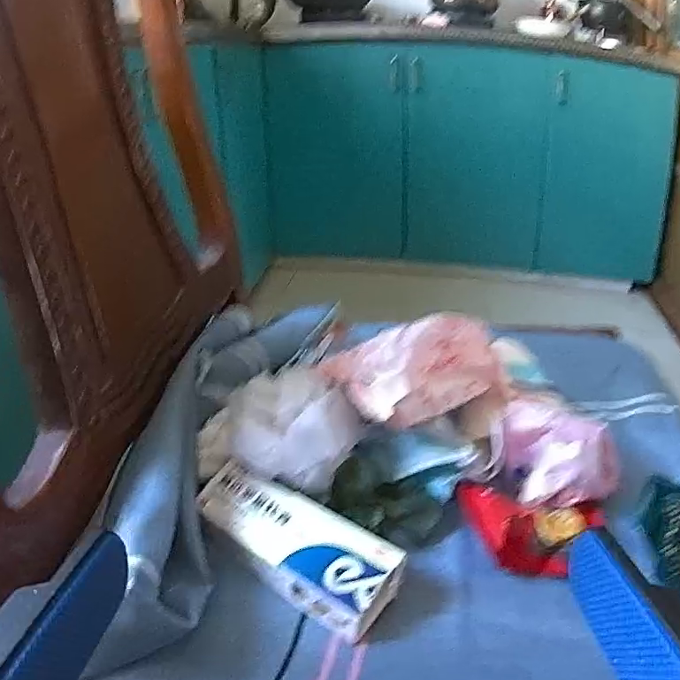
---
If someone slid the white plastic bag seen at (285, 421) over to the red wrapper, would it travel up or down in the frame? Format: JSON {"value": "down"}
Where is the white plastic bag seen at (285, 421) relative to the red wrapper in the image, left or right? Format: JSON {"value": "left"}
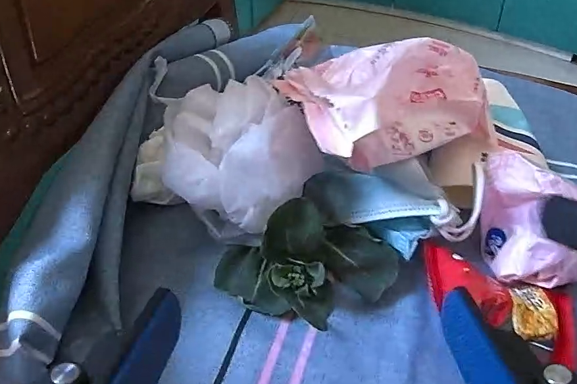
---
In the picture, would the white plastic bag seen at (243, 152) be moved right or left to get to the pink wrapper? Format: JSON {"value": "right"}
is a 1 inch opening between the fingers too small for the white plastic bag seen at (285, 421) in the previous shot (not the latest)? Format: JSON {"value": true}
